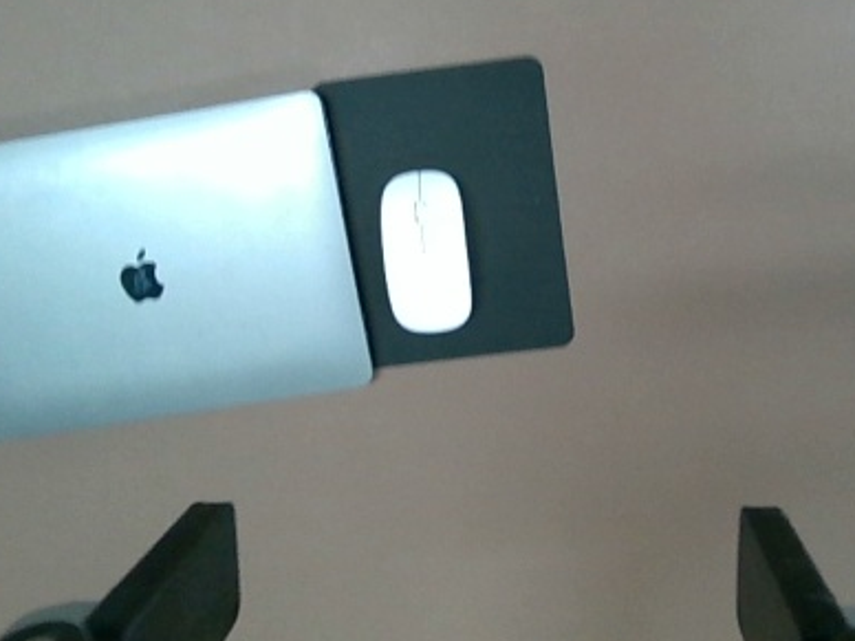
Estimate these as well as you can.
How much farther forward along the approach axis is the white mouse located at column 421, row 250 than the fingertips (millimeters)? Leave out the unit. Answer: 428
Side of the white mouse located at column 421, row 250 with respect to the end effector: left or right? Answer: left
